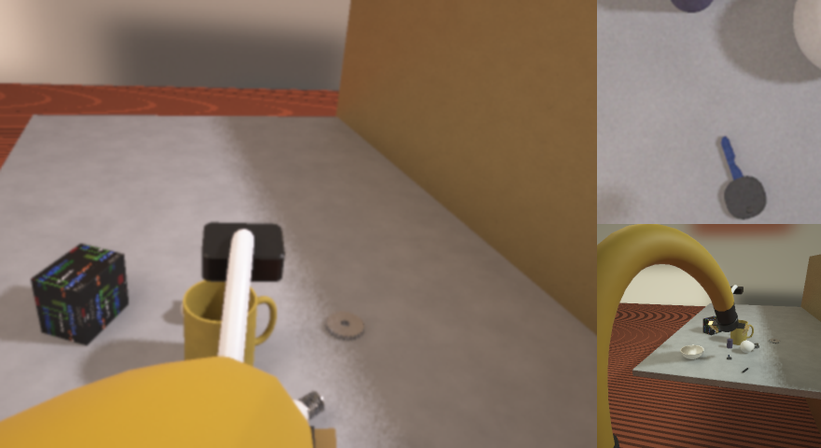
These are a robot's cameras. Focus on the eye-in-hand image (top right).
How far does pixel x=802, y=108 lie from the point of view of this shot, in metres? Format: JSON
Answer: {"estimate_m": 0.278}
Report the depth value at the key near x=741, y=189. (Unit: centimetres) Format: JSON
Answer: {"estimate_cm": 27.4}
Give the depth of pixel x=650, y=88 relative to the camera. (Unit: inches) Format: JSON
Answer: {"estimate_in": 11.4}
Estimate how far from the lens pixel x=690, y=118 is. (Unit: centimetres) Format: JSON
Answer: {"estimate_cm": 28.5}
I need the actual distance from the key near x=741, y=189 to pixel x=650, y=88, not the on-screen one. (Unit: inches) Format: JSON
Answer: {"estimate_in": 3.1}
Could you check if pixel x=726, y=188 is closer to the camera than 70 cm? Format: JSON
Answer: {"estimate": true}
